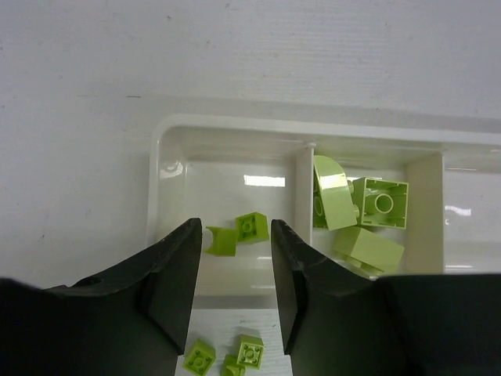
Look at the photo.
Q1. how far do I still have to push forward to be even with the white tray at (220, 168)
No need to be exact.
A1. Roughly 0.07 m.

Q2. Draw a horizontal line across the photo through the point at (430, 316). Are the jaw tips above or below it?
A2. Above.

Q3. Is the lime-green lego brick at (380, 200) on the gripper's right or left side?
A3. Right.

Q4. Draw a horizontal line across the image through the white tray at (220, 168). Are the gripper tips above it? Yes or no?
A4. No.

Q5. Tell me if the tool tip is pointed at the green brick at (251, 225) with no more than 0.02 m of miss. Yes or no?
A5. No.

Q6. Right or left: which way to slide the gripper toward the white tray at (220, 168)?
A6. Left.

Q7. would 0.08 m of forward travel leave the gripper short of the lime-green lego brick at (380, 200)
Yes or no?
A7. No.

